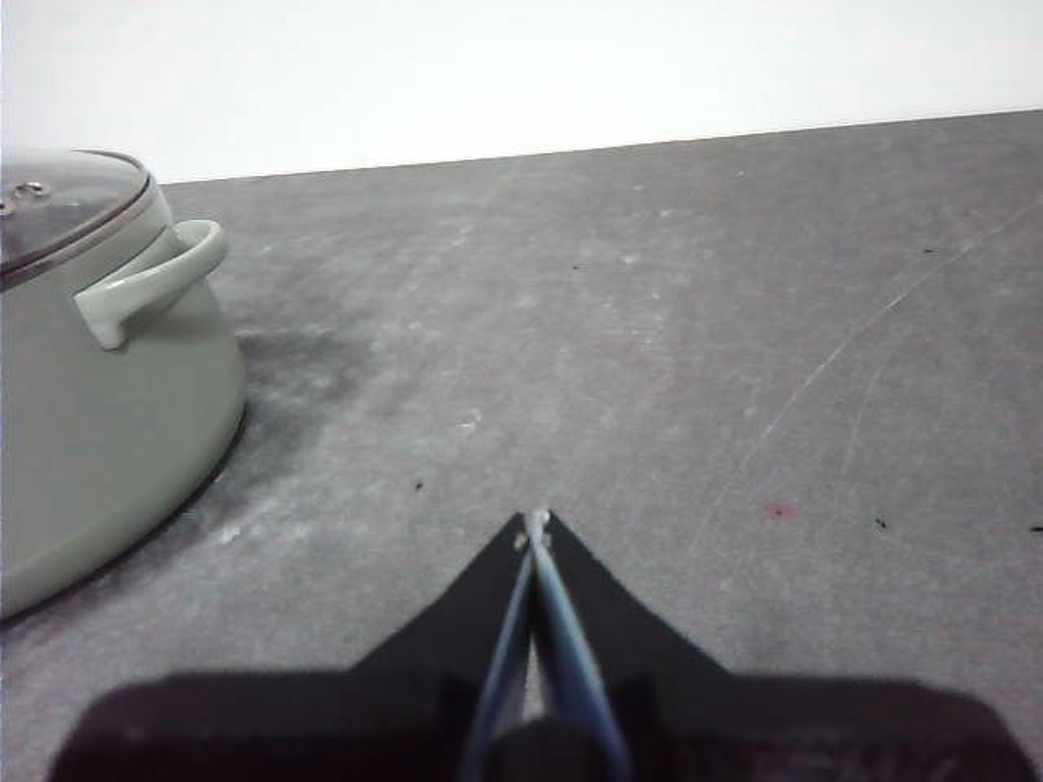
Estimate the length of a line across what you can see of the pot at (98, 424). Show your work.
Actual size: about 19.5 cm
Edge pixels: (123, 153), (123, 553)
Size in the image = 553 - 153 = 400 px
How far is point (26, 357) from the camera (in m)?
0.26
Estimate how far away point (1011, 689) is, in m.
0.22
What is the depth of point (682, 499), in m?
0.31
